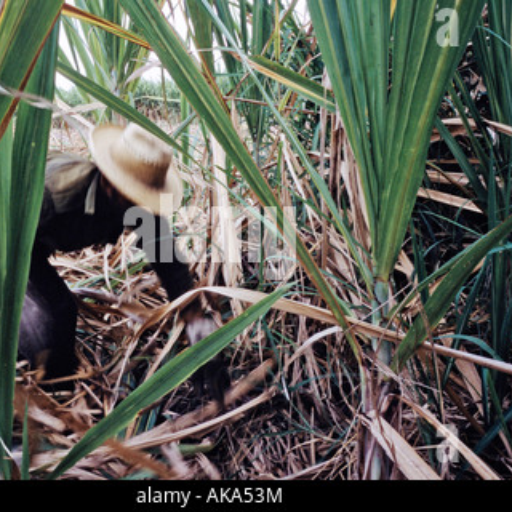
the yellowed leaf blade located at (456, 444) depth value: 1.33 metres
camera depth of the worker located at (100, 220): 2.01 metres
farther item, the straw hat located at (138, 167) vs point (8, 220): the straw hat located at (138, 167)
3D distance between the yellowed leaf blade located at (456, 444) and the straw hat located at (138, 167): 1.14 metres
